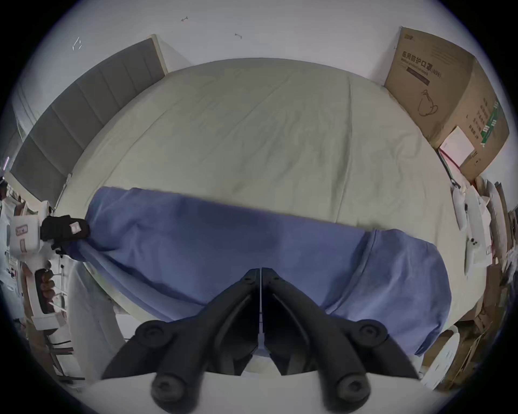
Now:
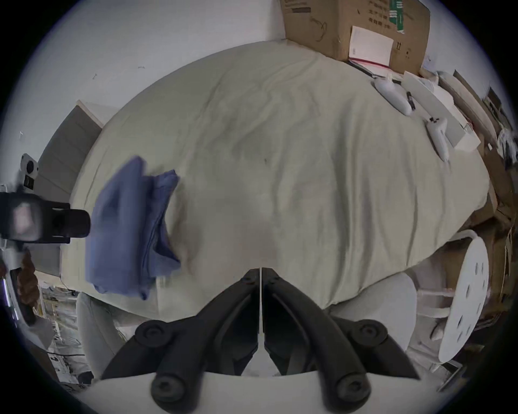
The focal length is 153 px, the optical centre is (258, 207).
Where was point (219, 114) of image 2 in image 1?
[365, 165]
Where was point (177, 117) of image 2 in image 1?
[310, 129]
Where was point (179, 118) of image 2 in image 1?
[314, 134]
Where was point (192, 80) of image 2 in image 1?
[310, 87]
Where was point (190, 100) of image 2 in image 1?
[321, 115]
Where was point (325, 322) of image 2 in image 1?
on the gripper
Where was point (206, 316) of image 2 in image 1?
on the gripper
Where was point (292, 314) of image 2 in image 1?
on the gripper
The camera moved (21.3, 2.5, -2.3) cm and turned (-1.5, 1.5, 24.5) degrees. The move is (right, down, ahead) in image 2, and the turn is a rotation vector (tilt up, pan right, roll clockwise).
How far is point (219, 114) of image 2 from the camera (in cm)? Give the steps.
Match in image 1: (365, 165)
Lens distortion: too large to triangulate
Estimated depth ≈ 25.4 cm
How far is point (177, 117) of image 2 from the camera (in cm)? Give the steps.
Match in image 1: (310, 129)
Lens distortion: too large to triangulate
Estimated depth ≈ 28.8 cm
